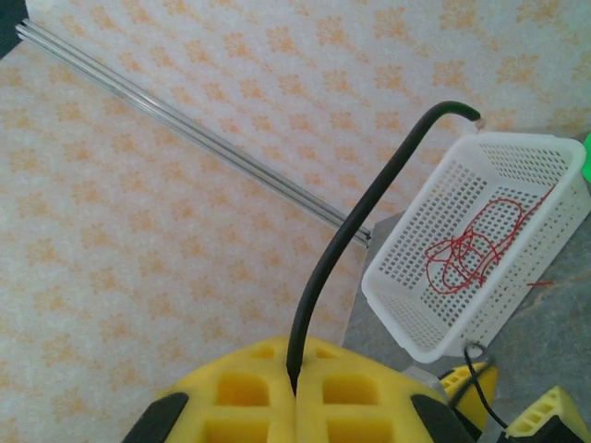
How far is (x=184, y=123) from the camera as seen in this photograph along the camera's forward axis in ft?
2.848

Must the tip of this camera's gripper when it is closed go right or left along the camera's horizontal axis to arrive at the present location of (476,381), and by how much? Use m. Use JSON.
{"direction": "right", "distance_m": 0.172}

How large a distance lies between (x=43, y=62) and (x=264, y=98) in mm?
500

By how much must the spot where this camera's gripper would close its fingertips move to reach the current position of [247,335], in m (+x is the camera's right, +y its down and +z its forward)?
(-0.119, 0.231, 0.727)

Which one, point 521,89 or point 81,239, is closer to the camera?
point 521,89

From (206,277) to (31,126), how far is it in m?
0.477

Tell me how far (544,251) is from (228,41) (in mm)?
610

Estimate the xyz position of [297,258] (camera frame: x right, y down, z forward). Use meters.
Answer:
(-0.004, 0.105, 0.940)

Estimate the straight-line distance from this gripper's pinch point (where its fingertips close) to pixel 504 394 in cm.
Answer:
49.9

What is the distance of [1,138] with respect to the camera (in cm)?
70.8

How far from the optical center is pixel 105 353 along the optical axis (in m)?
0.684

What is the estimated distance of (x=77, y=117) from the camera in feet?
2.572

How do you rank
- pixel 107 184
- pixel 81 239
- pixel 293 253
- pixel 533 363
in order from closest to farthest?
pixel 533 363, pixel 81 239, pixel 107 184, pixel 293 253

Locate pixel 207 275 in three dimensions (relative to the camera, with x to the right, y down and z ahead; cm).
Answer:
(-20.8, 12.9, 81.8)

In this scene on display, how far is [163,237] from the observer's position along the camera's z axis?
0.798 metres

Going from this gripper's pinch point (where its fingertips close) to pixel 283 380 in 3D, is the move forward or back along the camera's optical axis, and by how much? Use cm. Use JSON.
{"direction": "back", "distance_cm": 2.5}

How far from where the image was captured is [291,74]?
2.196 ft

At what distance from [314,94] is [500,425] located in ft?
1.964

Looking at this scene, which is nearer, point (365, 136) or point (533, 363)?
point (533, 363)

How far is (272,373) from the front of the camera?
0.071m

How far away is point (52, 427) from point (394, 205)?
32.34 inches

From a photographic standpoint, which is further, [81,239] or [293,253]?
[293,253]

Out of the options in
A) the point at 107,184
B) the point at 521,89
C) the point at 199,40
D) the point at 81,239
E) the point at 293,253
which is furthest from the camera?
the point at 293,253

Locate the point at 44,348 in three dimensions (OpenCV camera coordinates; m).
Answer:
(-0.458, 0.234, 0.643)

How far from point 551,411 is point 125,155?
844 millimetres

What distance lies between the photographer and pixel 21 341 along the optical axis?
63.1 centimetres

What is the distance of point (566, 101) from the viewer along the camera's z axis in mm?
537
